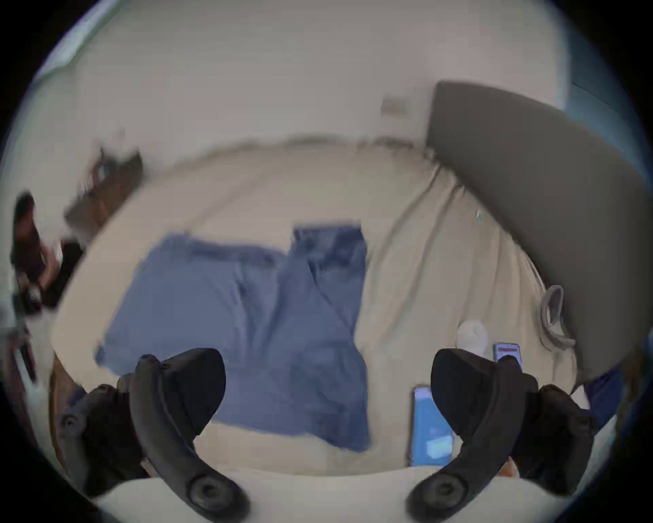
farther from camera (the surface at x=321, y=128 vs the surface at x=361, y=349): surface at x=321, y=128
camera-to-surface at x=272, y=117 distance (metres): 0.969
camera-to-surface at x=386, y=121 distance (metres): 0.997
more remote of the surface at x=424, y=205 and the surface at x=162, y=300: surface at x=424, y=205
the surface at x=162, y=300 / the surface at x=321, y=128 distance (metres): 1.228
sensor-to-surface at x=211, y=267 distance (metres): 0.444
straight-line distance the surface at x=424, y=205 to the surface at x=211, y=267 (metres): 0.712
